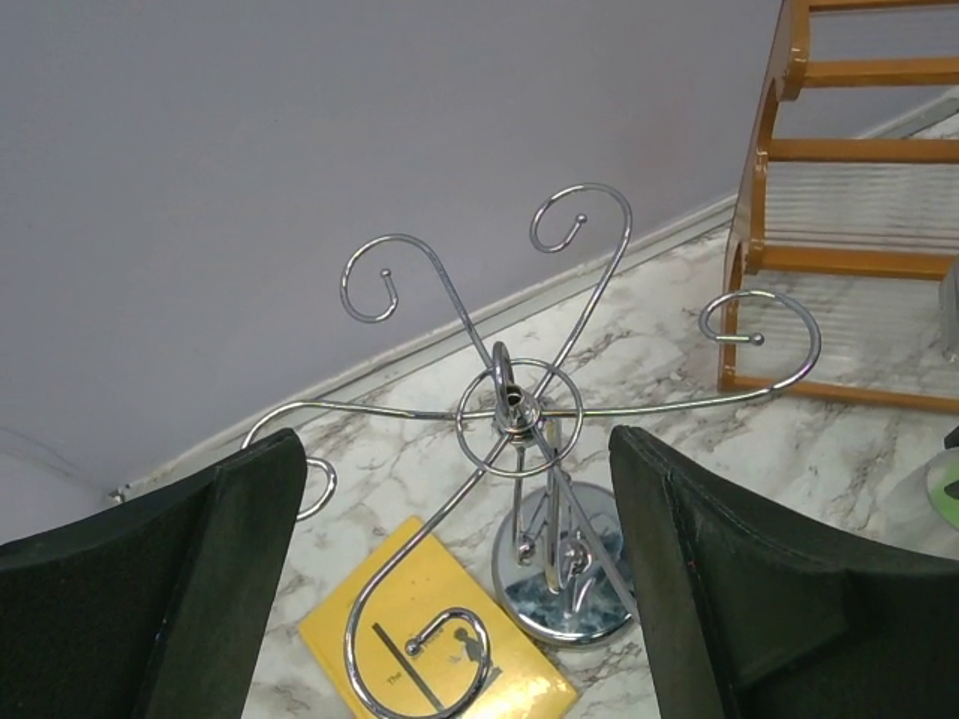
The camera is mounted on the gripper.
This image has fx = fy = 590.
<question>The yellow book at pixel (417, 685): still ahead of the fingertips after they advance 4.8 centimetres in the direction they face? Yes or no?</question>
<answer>no</answer>
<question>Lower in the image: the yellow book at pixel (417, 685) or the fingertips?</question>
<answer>the yellow book at pixel (417, 685)</answer>
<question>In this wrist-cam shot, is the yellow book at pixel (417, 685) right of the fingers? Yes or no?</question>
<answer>no</answer>
